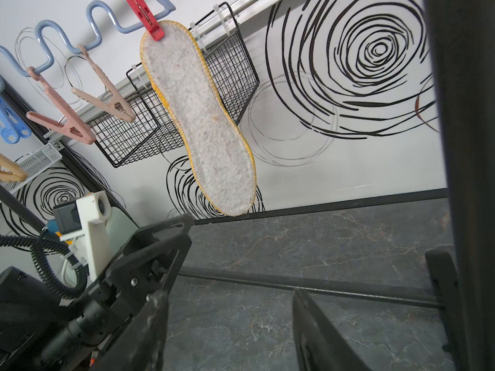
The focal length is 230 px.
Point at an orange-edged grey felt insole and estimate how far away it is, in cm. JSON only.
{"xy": [175, 65], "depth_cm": 23.8}
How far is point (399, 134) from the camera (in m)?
0.41
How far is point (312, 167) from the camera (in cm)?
50.6
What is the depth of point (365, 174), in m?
0.47
